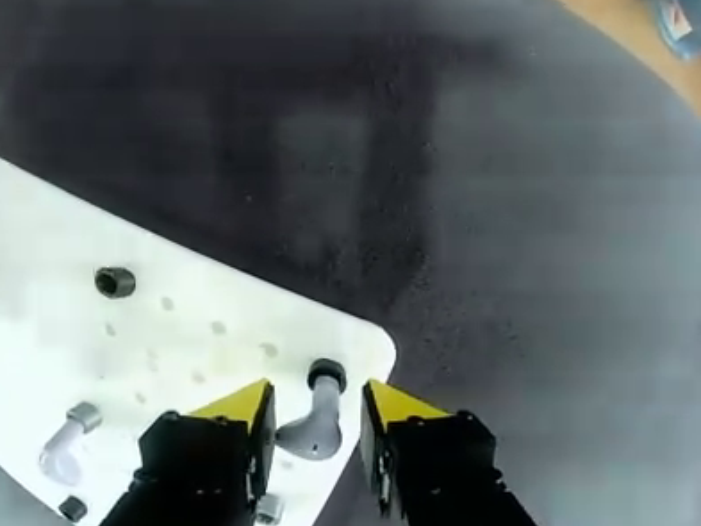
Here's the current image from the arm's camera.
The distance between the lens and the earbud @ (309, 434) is 88 millimetres.
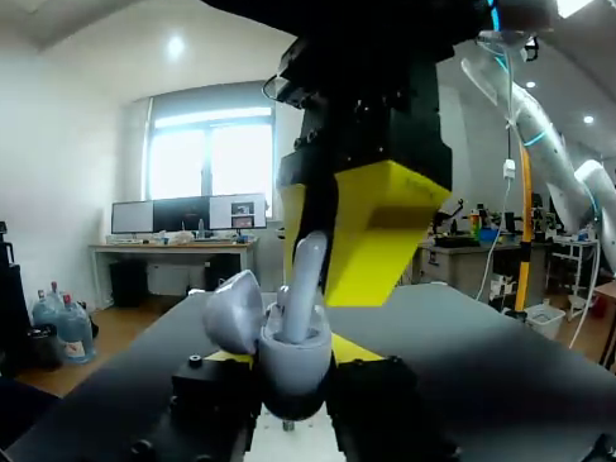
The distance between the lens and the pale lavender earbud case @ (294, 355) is 73 millimetres.
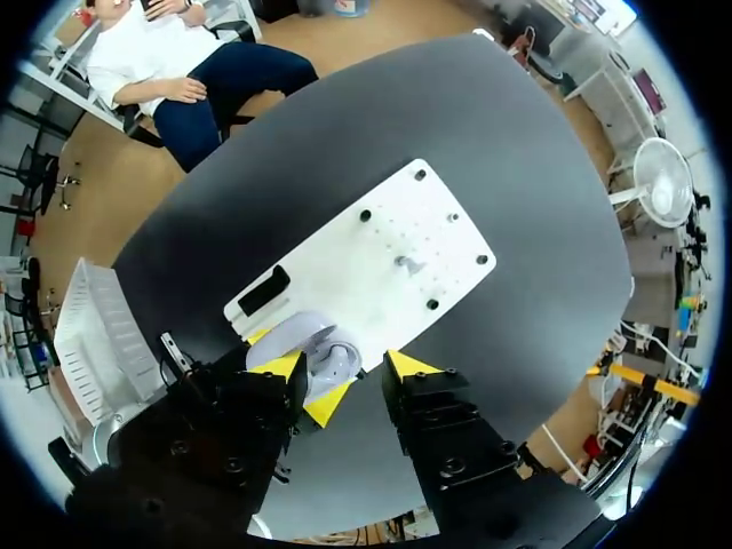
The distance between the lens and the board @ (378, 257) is 257 millimetres.
